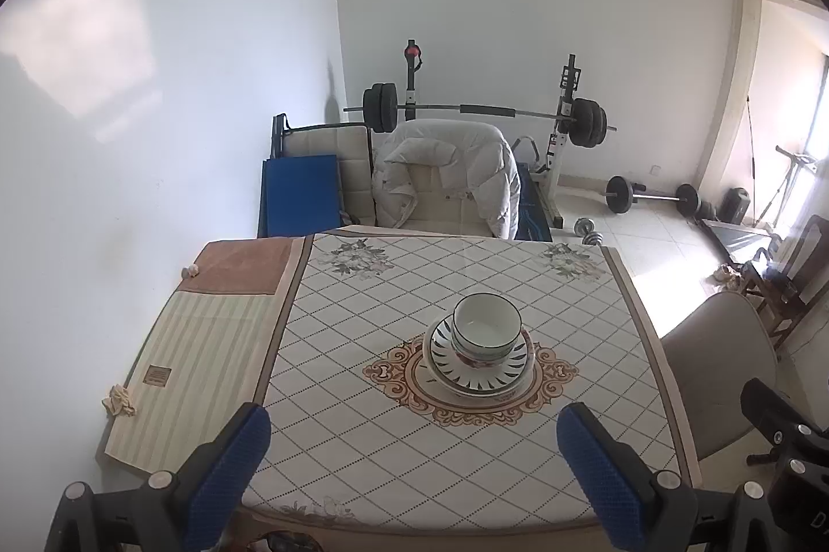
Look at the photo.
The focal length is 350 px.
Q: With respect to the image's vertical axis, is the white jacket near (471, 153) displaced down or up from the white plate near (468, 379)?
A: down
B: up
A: B
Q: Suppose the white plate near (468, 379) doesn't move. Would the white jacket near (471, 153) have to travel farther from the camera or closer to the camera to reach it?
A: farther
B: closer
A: B
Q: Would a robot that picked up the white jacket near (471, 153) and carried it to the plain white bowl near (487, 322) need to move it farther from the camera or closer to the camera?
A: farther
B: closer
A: B
